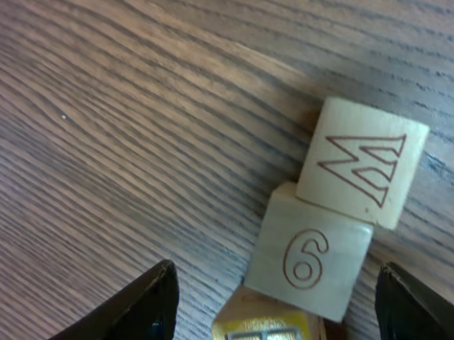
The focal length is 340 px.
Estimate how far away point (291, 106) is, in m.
0.126
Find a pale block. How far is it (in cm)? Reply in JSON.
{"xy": [367, 142], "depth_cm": 9.2}
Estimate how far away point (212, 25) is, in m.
0.131
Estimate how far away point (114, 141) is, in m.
0.140
